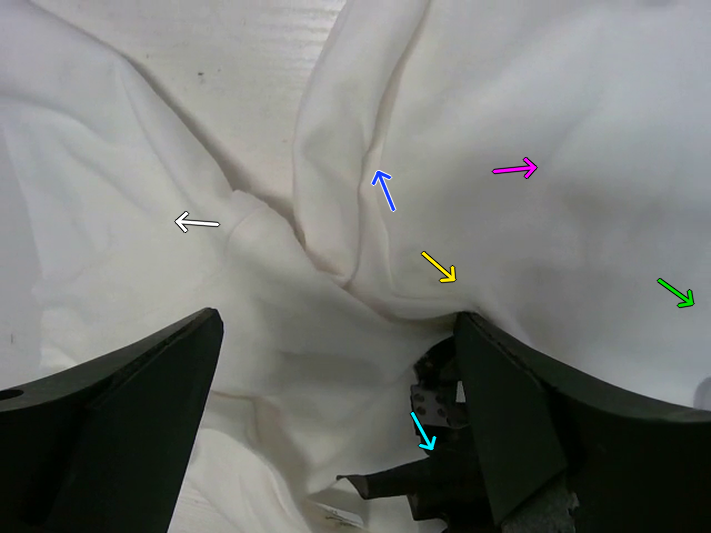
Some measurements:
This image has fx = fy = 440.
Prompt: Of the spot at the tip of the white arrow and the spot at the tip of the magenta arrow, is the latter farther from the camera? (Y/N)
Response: N

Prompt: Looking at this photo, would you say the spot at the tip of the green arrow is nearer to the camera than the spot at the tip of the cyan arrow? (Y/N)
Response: Y

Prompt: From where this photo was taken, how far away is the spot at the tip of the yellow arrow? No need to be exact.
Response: about 0.16 m

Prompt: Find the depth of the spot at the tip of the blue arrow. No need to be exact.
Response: about 0.16 m

